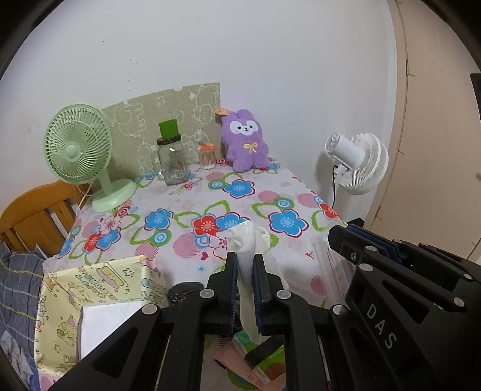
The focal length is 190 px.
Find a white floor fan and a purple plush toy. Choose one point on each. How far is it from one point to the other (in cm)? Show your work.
White floor fan: pixel (358, 162), depth ≈ 63.2 cm
Purple plush toy: pixel (245, 140), depth ≈ 53.5 cm
Offset across the image ≈ 46.5 cm
Depth offset = 63.2 − 53.5 = 9.7 cm
Total distance = √(offset across the image² + depth offset²) = √(46.5² + 9.7²) = 47.5 cm
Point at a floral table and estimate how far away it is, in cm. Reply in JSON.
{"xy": [186, 192], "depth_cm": 48.3}
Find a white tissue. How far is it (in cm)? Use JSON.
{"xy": [247, 240], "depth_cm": 11.9}
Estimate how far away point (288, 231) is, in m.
0.349
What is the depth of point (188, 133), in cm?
58.3
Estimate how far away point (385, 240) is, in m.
0.095
